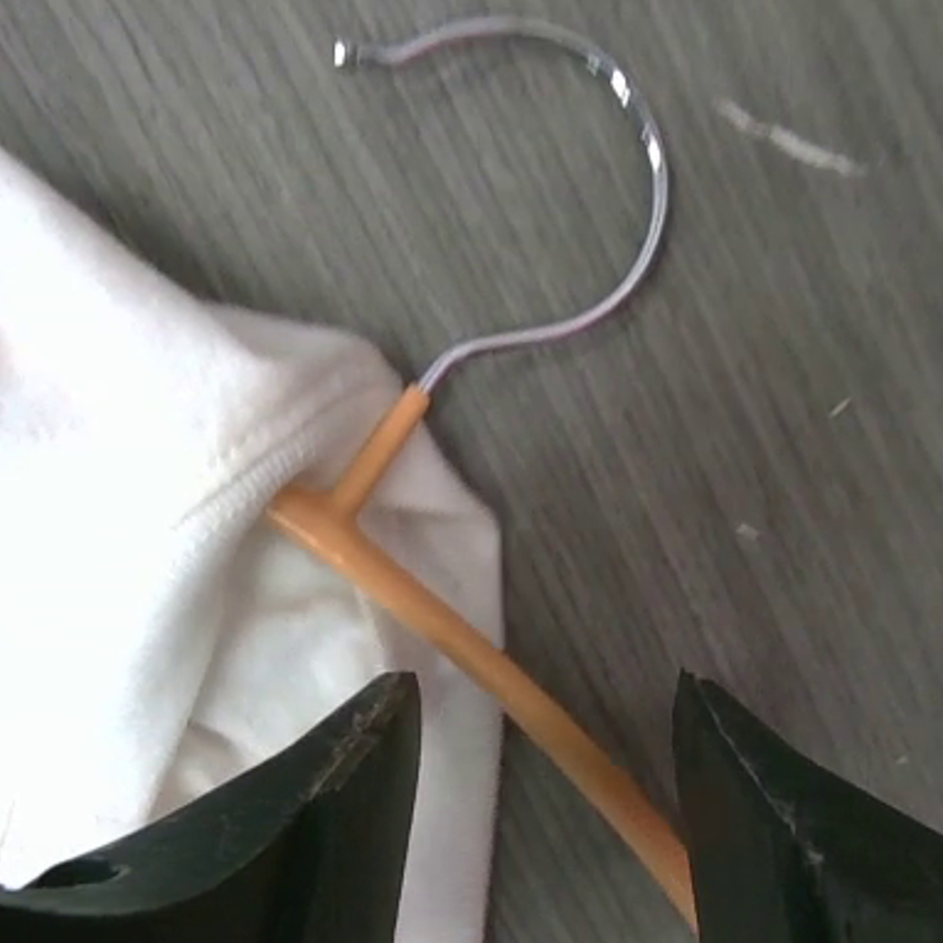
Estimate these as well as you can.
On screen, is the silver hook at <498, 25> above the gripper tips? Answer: Yes.
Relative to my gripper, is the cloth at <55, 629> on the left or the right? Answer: Left.
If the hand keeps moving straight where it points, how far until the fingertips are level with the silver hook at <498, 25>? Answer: 0.077m.
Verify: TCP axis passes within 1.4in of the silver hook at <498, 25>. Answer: No.
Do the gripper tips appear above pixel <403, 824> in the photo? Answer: Yes.
